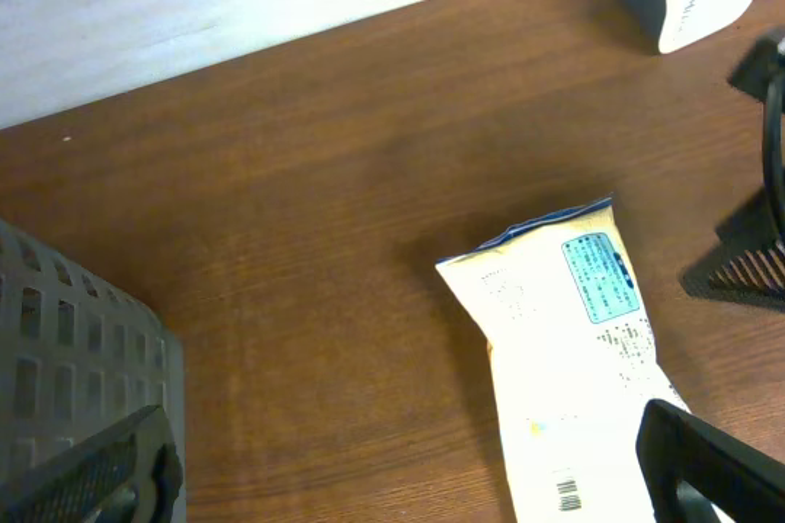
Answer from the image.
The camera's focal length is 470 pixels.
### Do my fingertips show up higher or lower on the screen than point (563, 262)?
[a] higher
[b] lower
[b]

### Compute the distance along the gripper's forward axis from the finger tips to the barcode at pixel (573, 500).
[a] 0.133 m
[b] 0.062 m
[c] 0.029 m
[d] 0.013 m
[a]

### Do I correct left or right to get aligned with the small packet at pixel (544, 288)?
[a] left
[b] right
[b]

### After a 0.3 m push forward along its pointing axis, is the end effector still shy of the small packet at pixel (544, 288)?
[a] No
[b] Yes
[a]

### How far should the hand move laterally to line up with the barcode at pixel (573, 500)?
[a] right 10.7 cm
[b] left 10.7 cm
[a]

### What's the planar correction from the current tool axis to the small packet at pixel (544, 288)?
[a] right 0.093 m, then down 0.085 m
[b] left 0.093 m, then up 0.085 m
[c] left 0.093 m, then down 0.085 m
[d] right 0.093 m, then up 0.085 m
[a]

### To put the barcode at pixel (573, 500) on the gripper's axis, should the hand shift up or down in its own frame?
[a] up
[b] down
[b]

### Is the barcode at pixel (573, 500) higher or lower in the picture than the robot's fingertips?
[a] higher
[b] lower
[b]

